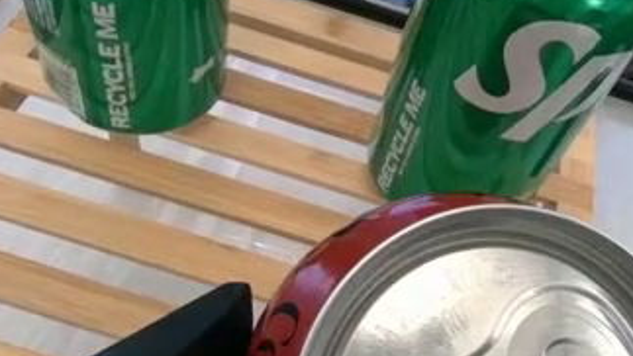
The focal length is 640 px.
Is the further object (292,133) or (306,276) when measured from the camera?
(292,133)

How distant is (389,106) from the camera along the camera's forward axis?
212 millimetres

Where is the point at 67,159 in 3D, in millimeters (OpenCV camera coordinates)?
(-88, -6, 233)

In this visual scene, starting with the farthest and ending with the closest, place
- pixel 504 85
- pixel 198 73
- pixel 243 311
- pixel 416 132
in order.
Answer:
pixel 198 73 > pixel 416 132 > pixel 504 85 > pixel 243 311

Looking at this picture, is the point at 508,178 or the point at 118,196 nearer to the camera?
the point at 508,178

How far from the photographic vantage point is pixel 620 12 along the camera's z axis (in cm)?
14.5

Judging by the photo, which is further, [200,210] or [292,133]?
[292,133]

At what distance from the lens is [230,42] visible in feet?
0.916

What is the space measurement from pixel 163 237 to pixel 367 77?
0.375 feet

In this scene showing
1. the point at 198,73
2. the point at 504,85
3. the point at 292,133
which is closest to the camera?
the point at 504,85

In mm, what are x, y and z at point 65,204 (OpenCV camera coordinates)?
(-84, 9, 220)

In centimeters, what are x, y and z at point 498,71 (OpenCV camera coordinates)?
(4.8, -2.8, 16.3)

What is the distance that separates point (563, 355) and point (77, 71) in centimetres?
18.2

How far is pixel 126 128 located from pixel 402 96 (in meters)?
0.100

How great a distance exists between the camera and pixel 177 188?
22.9 cm

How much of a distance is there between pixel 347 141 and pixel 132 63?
0.288 feet

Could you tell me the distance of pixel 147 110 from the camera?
22.7 centimetres

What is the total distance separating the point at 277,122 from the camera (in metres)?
0.257

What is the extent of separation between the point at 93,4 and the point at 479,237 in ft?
0.484

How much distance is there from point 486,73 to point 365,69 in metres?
0.117

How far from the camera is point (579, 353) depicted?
78 millimetres

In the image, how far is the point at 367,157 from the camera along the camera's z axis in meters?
0.247

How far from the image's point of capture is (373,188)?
0.239 m
